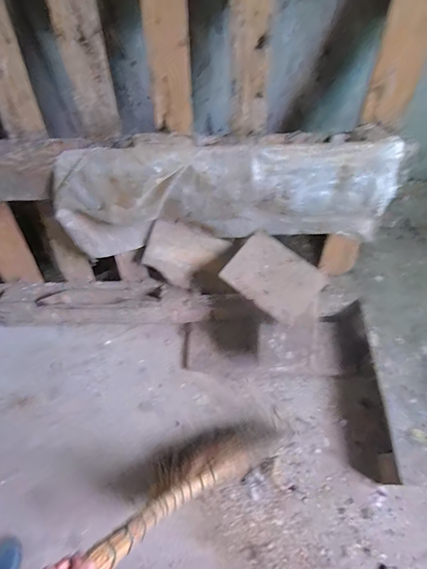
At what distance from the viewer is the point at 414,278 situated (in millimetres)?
1232

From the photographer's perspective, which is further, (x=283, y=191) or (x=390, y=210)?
(x=390, y=210)

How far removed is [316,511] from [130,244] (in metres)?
0.935

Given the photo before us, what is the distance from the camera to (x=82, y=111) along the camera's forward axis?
84.6 centimetres

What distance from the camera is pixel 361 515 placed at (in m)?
0.991

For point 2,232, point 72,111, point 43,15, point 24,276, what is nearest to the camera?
point 43,15

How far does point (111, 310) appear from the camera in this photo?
1202 mm

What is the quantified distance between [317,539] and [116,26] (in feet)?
4.605

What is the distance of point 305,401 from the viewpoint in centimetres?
112.8

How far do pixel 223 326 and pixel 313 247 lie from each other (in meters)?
0.533

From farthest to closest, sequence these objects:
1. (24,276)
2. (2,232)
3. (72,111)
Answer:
1. (24,276)
2. (2,232)
3. (72,111)

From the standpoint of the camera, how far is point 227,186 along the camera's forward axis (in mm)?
861

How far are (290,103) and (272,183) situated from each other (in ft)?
0.963

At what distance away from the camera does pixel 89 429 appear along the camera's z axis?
43.16 inches

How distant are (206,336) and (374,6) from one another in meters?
0.979

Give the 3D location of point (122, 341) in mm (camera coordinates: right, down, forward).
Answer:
(-313, 198, 1215)

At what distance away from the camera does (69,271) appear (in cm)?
117.7

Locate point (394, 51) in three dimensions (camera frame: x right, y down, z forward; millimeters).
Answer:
(397, -512, 772)

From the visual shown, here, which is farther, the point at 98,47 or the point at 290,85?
the point at 290,85

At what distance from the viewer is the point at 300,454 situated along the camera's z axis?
3.464 feet

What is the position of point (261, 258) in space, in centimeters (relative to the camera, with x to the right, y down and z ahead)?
(14.2, -7.8, 103.6)

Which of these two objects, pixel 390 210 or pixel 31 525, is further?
pixel 390 210

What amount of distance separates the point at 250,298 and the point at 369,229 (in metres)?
0.384
